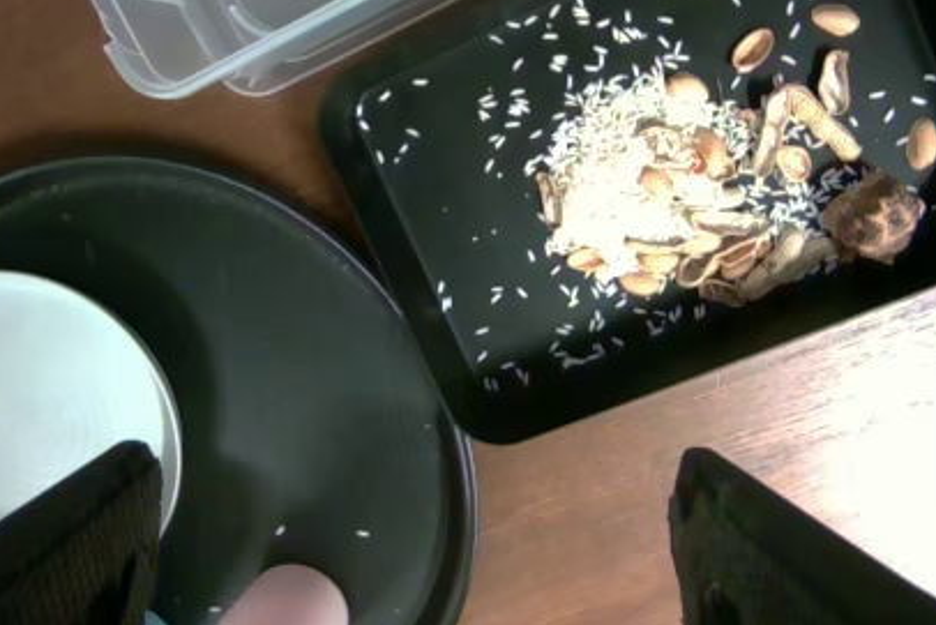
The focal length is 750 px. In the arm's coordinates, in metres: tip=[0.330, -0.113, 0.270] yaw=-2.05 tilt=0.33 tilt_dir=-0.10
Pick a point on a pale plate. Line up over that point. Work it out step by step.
Pale plate: pixel (14, 383)
Going straight down, the gripper lands at: (483, 213)
Error right in the image ≈ -0.257 m
Error up in the image ≈ -0.103 m
Image right, in the arm's axes = (cos(yaw), sin(yaw)) = (cos(-2.05), sin(-2.05)) = (-0.461, -0.887)
Image up, in the arm's axes = (-sin(yaw), cos(yaw)) = (0.887, -0.461)
Move = error right × image right + error up × image up = -0.257 × (-0.461, -0.887) + (-0.103) × (0.887, -0.461) = (0.027, 0.275) m
New position = tip + move = (0.330, -0.113) + (0.027, 0.275) = (0.357, 0.162) m
Distance to move = √(0.027² + 0.275²) = 0.276 m
Lined up before the move (within 0.02 m)? 0.276 ≥ 0.02, so no
